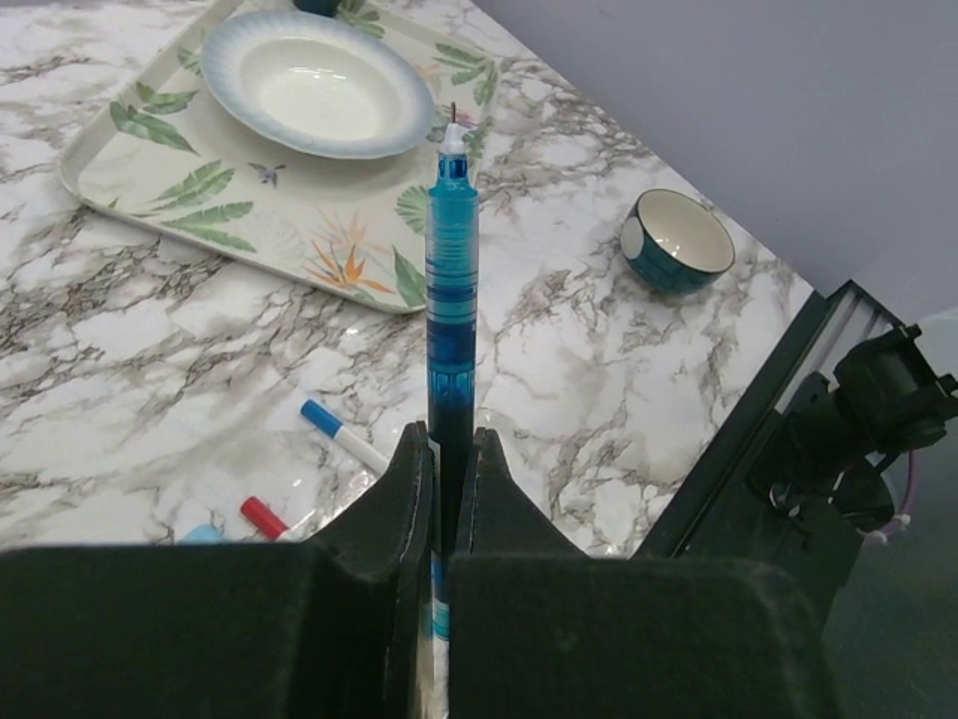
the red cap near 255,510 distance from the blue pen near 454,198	310 millimetres
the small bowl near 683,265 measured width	107 millimetres
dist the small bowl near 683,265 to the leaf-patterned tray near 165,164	461 millimetres
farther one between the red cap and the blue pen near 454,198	the red cap
